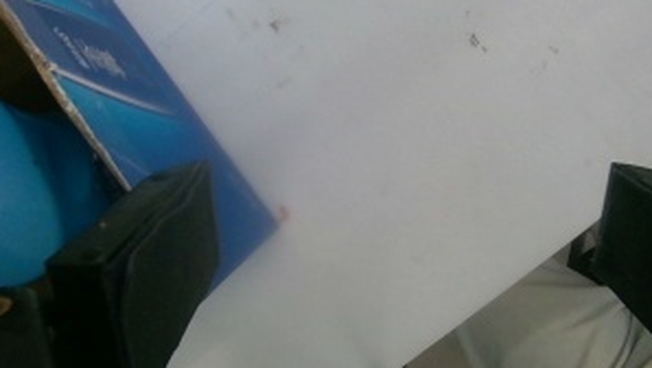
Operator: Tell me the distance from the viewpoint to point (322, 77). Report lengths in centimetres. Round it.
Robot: 34 cm
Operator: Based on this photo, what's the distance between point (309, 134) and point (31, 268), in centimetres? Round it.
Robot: 20 cm
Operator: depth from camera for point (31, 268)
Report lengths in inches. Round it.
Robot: 8 in
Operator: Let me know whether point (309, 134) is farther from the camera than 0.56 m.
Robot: no
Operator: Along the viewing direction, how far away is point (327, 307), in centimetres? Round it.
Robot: 36 cm
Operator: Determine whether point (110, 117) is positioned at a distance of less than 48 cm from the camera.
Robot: yes
